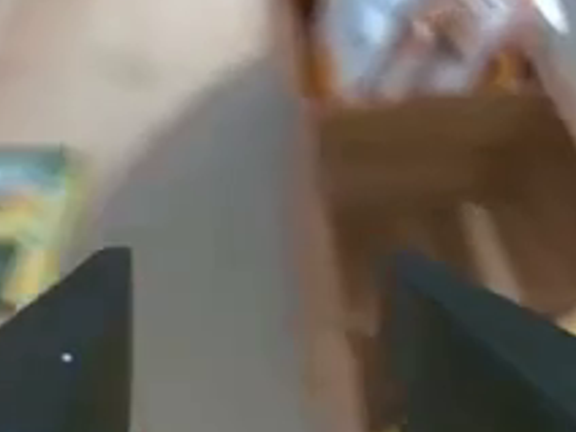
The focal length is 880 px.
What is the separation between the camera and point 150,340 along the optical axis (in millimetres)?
251

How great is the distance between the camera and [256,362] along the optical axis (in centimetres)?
24.3

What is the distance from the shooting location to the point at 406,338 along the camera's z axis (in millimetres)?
101

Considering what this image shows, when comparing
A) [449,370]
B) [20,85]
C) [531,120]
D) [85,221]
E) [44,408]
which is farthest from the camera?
[20,85]

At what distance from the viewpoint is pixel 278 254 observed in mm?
272

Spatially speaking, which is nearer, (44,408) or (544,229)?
(44,408)

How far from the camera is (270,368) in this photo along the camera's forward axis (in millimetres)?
242

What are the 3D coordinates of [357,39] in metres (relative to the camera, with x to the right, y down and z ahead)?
(0.019, -0.051, 0.254)

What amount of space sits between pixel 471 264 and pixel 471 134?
0.119 feet

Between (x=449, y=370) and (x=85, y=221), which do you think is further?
(x=85, y=221)

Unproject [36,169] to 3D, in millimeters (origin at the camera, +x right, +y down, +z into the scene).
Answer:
(-91, -17, 311)

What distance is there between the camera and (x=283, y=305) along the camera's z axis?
0.257 meters

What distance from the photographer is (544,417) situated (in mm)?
74

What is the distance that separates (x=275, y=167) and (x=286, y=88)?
0.054m

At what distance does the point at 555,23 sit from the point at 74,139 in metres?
0.172

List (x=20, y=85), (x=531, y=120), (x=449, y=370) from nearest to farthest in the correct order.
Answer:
(x=449, y=370)
(x=531, y=120)
(x=20, y=85)

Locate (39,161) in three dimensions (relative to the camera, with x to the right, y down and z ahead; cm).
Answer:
(-9.2, -2.0, 31.5)

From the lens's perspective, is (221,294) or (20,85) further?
(20,85)

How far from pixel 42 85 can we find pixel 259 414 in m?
0.186

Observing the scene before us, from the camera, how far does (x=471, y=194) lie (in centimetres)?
26.7

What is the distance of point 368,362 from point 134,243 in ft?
0.370

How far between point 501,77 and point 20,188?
0.165 meters

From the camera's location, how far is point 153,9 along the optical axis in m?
0.394
